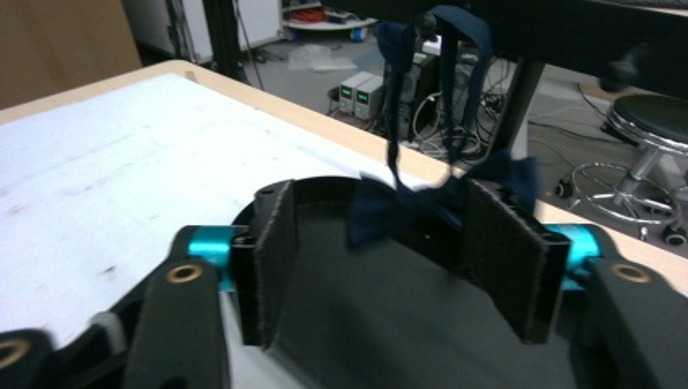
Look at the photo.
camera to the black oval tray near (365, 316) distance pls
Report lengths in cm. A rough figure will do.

about 24 cm

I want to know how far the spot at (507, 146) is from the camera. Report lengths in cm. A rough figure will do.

about 19 cm

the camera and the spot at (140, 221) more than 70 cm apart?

nope

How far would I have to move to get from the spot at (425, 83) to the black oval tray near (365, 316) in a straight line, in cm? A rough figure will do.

about 145 cm

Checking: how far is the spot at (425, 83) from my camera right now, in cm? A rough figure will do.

about 153 cm

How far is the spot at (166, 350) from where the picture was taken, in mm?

about 49 mm

